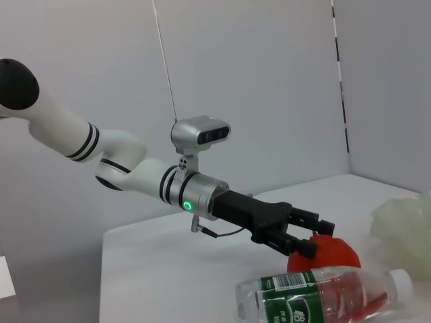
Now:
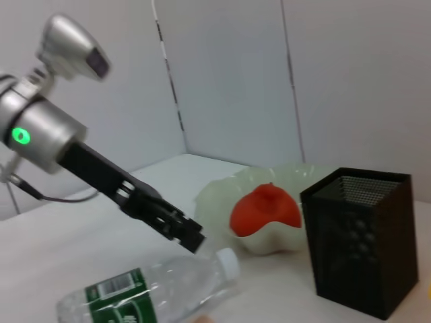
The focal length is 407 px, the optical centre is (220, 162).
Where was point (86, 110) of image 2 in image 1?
[259, 124]
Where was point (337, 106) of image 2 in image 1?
out of view
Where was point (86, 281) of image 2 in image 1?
[253, 276]
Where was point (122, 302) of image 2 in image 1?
[294, 297]
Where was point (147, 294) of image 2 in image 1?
[318, 296]
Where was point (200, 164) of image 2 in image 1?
[364, 186]
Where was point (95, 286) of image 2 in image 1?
[271, 277]
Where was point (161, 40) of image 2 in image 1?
[338, 60]
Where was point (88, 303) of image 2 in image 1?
[264, 291]
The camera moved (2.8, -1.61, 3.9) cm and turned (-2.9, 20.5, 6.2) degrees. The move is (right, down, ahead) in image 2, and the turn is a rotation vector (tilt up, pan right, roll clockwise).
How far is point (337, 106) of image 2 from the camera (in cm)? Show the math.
In image 1: out of view, so can't triangulate
Depth by eye ≈ 59.5 cm
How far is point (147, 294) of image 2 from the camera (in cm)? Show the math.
In image 1: (318, 296)
Lens distortion: small
Corrected for the turn = (318, 296) rotated by (2.9, -20.5, -6.2) degrees = (182, 267)
Shift in x = 182 − 147 = 35 px
Pixels from centre = 182 − 220 = -38 px
Depth = (focal length × move right − pixels from centre × move ahead) ÷ shift = (407 × 2.8 − (-38) × 3.9) ÷ 35 = (1139.6 − (-148.2)) ÷ 35 = 1287.8 ÷ 35 = 36.8 cm
